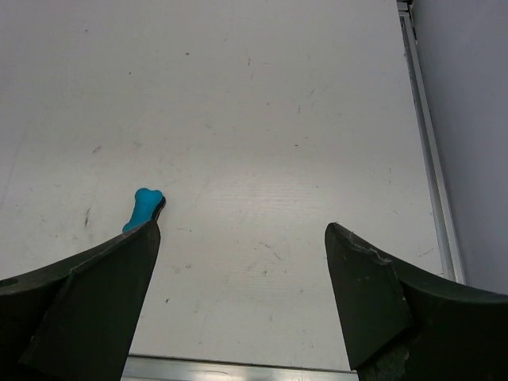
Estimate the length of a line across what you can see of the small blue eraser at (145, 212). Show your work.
Actual size ≈ 3.3 cm
Edges: (133, 208), (157, 217)
Apparent size = √((157 - 133)² + (217 - 208)²) = 26 px
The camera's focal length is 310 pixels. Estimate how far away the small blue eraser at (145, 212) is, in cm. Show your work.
Depth = focal length × actual size / apparent size = 310 × 3.3 / 26 = 39.3 cm
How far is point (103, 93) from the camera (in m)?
0.522
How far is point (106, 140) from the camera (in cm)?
48.4
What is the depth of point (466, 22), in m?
0.456
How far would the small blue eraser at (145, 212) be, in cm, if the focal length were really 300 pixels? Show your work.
Depth = focal length × actual size / apparent size = 300 × 3.3 / 26 = 38.1 cm
